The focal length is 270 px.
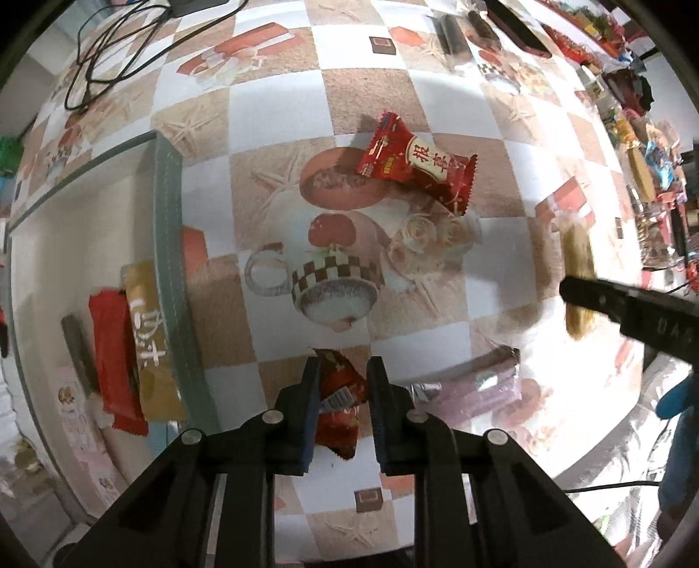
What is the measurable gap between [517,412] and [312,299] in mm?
162

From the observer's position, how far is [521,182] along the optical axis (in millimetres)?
141

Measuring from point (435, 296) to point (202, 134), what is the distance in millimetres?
161

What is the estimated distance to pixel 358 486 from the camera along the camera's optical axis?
139mm

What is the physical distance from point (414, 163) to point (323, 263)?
0.073 metres

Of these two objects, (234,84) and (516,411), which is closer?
(234,84)

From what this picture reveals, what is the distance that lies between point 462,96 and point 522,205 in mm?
86

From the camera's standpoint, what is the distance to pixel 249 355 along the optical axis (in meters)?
0.129

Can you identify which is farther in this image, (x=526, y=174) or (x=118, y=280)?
(x=526, y=174)

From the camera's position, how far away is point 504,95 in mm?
136

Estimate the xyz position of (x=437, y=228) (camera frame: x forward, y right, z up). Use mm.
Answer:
(136, 51, 38)

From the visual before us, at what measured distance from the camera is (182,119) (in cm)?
11.6

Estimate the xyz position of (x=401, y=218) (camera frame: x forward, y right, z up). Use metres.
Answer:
(0.134, 0.030, 0.041)

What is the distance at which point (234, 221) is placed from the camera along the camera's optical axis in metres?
0.124

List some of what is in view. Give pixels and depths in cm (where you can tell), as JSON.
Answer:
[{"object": "grey-rimmed tray", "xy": [168, 245]}, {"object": "gold packet", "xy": [151, 341], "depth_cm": 11.2}, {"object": "crumpled red snack packet", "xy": [339, 402], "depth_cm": 11.7}, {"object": "checked tablecloth", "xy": [280, 109], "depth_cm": 12.2}]

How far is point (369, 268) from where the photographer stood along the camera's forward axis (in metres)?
0.133

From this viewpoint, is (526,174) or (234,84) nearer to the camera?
(234,84)

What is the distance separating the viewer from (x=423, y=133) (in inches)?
5.21
